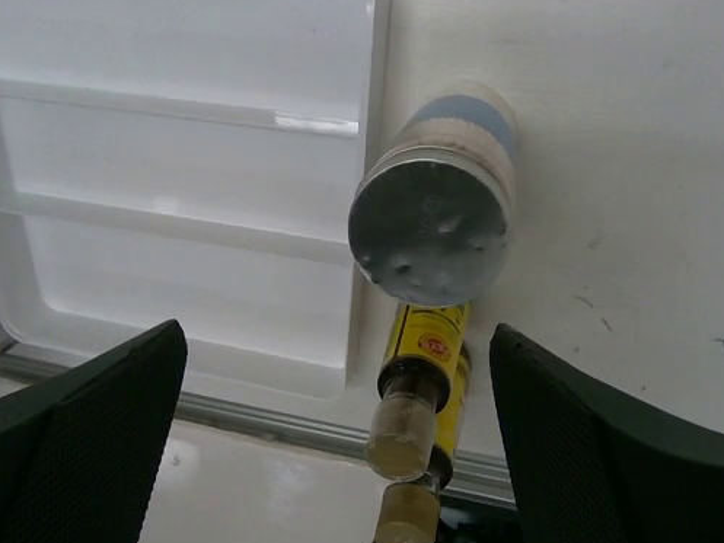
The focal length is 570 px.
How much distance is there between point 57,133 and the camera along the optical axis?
381 millimetres

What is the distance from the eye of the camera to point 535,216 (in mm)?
337

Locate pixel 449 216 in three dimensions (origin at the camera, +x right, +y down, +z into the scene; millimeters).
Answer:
(29, -19, 192)

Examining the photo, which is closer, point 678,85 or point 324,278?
point 678,85

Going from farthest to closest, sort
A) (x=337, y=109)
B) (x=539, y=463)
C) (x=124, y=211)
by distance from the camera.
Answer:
(x=124, y=211), (x=337, y=109), (x=539, y=463)

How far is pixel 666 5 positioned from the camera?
10.83 inches

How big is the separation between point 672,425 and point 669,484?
24 millimetres

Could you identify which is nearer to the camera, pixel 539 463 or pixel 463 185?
pixel 539 463

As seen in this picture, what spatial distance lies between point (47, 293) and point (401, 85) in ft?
1.068

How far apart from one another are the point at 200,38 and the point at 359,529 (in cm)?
40.2

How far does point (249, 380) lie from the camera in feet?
1.296

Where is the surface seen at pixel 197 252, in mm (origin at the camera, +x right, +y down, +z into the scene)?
(-116, -13, 400)

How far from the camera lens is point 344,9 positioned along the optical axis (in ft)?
1.002

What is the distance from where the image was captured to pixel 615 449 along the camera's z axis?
7.6 cm

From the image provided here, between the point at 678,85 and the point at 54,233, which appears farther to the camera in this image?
the point at 54,233

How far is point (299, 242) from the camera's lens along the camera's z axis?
37.7 centimetres

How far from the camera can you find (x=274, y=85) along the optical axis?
333 millimetres

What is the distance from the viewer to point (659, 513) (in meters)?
0.065

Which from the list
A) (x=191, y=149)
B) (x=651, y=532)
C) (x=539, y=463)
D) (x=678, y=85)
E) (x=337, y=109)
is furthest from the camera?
(x=191, y=149)

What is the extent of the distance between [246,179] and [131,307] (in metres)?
0.154

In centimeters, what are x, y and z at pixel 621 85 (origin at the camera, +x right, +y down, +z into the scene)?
(13.5, -9.7, 29.5)

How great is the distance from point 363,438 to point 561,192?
245 mm

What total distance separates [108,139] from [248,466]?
0.942 feet
